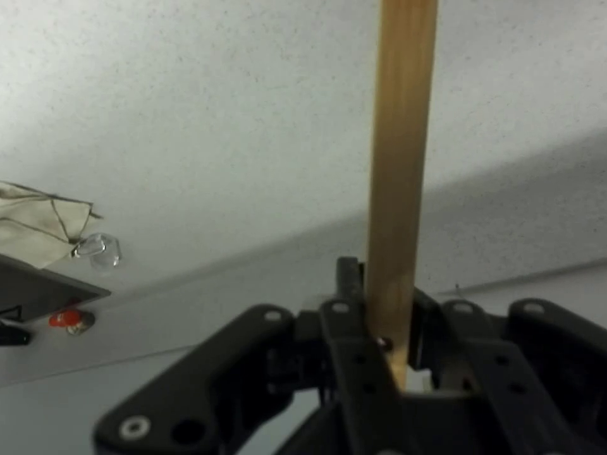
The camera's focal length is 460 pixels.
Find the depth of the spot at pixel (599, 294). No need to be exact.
Roughly 0.44 m
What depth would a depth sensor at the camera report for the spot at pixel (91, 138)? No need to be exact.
Roughly 0.42 m
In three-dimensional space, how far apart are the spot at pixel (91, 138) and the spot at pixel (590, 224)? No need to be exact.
Roughly 0.47 m
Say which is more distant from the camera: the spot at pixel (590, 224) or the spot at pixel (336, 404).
The spot at pixel (590, 224)
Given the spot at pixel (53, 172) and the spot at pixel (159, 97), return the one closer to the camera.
The spot at pixel (159, 97)
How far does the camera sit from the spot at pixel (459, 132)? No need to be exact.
Roughly 0.43 m
